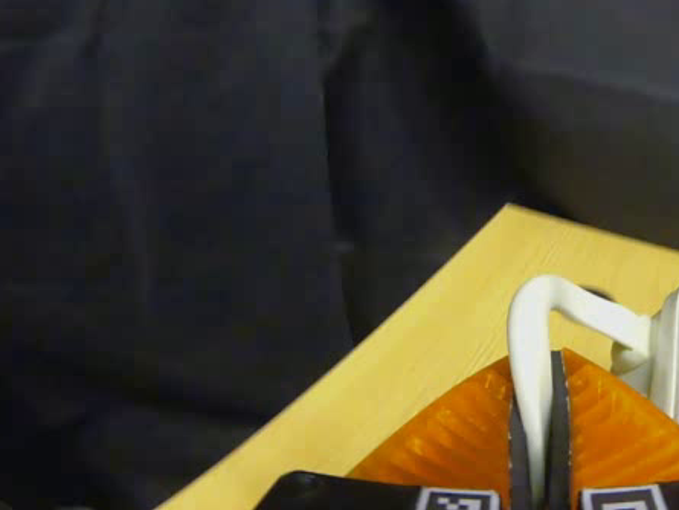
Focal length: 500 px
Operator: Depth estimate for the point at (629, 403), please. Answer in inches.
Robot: That's 3.8 in.
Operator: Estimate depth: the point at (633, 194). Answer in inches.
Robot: Looks like 16.6 in.
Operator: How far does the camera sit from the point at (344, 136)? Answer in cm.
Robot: The point at (344, 136) sits about 53.7 cm away.
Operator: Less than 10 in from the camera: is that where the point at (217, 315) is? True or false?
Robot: false
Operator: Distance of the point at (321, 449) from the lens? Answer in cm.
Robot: The point at (321, 449) sits about 28.1 cm away.
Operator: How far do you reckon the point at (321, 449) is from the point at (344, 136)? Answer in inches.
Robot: That's roughly 15.1 in.
